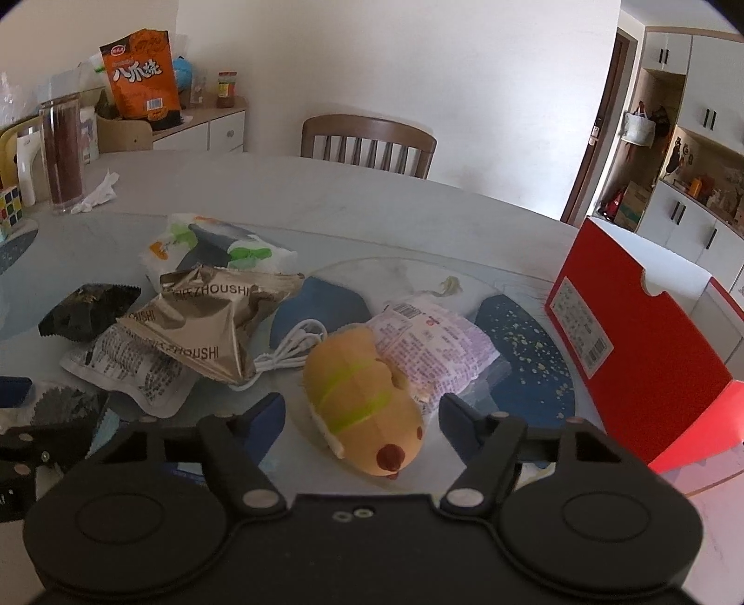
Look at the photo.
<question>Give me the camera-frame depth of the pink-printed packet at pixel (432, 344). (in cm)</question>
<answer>19.1 cm</answer>
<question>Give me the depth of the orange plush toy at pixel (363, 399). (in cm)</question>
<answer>15.4 cm</answer>
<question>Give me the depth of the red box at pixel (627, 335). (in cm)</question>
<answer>20.6 cm</answer>
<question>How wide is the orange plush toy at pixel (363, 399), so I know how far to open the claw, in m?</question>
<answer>0.050 m</answer>
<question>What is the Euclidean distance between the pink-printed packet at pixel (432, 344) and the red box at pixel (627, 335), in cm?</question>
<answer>16.2 cm</answer>
